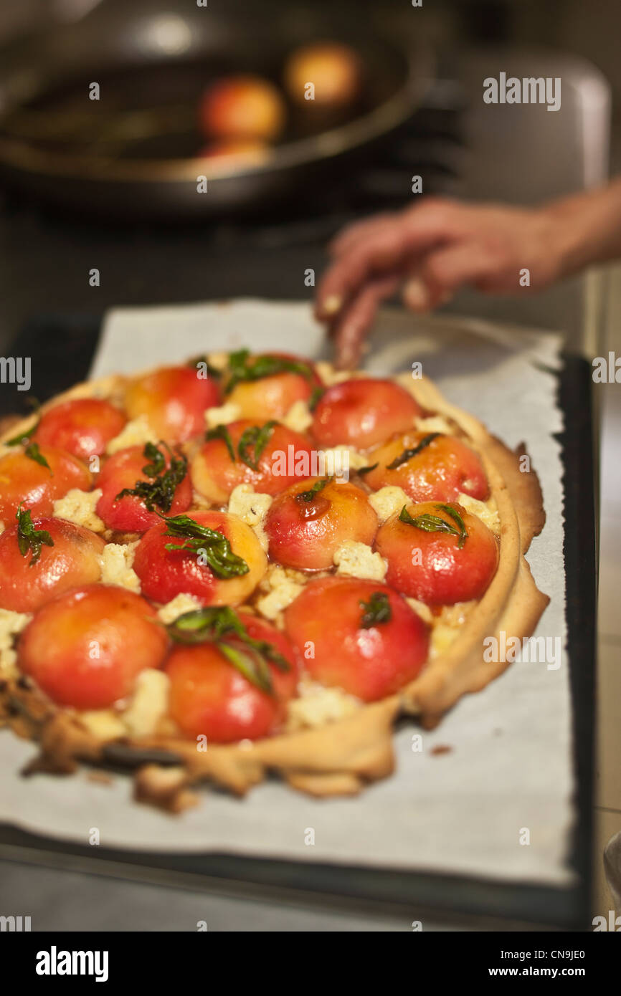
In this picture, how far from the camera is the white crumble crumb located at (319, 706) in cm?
58.0
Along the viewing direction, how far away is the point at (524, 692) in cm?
60.5
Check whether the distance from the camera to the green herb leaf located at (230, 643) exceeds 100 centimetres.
no
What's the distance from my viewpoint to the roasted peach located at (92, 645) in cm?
58.8
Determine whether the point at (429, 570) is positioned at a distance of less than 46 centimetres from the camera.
no
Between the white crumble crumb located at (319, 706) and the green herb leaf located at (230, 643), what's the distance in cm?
4.8
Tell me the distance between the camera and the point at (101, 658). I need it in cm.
58.6
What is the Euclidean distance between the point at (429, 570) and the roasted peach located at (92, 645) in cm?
15.9
